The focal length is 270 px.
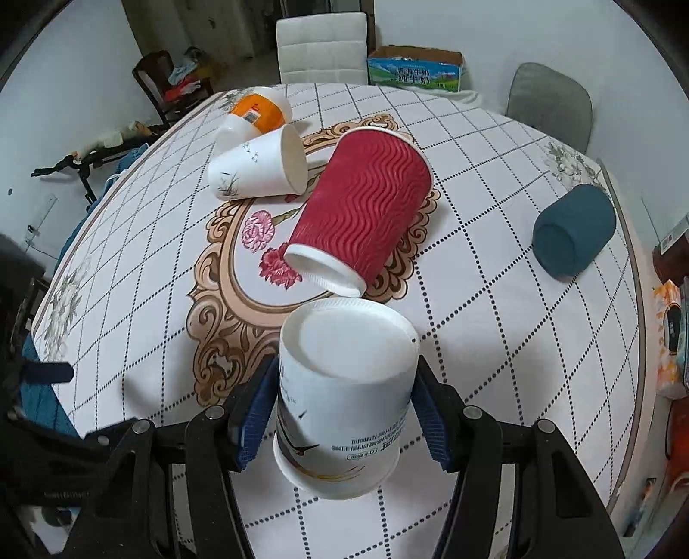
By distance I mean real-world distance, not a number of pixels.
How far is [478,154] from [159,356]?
1.531 ft

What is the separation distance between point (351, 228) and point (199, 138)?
439mm

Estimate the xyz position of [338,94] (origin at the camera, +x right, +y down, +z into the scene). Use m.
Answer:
(-0.014, -0.384, 0.405)

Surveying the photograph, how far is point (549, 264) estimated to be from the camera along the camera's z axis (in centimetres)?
20.7

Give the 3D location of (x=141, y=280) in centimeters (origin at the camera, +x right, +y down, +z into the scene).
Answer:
(-25.5, -1.6, 25.8)

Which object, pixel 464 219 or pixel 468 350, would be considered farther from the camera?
pixel 464 219

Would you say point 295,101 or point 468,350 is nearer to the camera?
point 468,350

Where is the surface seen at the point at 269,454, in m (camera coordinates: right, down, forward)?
(-0.058, 0.123, 0.169)

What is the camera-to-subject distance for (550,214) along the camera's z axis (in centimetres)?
19.5

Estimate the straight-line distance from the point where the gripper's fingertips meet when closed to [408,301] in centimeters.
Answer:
10.8

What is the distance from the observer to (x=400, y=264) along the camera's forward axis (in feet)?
0.764

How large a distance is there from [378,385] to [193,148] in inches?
20.03

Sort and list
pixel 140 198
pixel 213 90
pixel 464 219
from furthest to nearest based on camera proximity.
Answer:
pixel 213 90
pixel 140 198
pixel 464 219

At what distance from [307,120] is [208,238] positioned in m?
0.257

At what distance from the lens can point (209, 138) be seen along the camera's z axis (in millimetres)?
381

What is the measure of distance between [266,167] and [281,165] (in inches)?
0.67

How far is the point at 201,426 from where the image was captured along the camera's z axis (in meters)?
0.067

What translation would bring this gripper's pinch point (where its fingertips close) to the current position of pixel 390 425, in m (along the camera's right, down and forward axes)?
(0.017, 0.016, -0.035)

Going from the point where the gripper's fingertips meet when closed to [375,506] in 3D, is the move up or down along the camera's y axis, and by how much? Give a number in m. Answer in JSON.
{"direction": "down", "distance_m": 0.121}

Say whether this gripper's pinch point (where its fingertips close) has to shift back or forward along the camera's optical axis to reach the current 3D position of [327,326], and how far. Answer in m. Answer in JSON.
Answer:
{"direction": "back", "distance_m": 0.027}

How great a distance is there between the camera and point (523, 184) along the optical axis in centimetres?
27.5

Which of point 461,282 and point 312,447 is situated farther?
point 461,282

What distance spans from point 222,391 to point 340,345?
15.8 centimetres

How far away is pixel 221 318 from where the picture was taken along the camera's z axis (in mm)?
227

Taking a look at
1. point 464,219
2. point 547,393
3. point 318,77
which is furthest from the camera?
point 318,77

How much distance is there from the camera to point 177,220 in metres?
0.292

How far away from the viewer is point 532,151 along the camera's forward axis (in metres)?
0.309
